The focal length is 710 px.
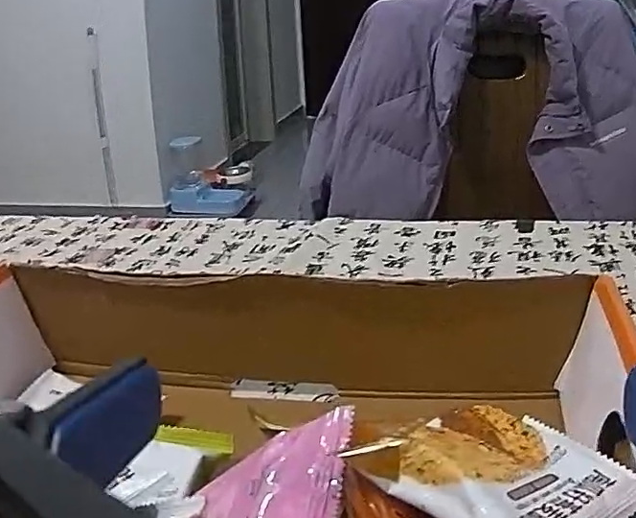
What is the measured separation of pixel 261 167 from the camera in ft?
11.891

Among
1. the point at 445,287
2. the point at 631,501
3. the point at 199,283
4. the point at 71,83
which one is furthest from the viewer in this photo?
the point at 71,83

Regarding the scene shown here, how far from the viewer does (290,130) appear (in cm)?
434.8

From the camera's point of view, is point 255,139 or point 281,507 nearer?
point 281,507

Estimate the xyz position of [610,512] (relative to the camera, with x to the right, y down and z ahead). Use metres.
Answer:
(0.083, 0.075, 0.186)

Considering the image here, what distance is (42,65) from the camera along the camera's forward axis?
8.980 feet

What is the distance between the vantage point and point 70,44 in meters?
2.684

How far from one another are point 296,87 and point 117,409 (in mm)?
4730

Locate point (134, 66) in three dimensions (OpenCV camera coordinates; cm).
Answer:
(-73.3, -73.9, 267.8)

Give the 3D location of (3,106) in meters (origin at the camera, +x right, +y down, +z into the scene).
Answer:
(-1.380, -0.626, 2.840)

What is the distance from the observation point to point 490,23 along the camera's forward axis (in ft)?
3.444

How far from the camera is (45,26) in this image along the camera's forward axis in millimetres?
2672

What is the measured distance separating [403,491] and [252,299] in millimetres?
177

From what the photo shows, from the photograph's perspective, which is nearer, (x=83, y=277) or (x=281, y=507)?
(x=281, y=507)

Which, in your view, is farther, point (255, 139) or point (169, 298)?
point (255, 139)

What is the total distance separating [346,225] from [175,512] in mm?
425

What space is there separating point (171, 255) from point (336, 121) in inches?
25.70

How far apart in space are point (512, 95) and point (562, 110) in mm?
95

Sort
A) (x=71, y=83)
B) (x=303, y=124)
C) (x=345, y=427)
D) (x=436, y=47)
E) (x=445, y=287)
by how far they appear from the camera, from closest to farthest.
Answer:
(x=345, y=427)
(x=445, y=287)
(x=436, y=47)
(x=71, y=83)
(x=303, y=124)

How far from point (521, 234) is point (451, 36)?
595 mm

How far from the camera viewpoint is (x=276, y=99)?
435.2 cm

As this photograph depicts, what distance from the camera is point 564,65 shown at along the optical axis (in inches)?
39.14

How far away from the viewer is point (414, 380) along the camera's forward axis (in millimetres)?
359
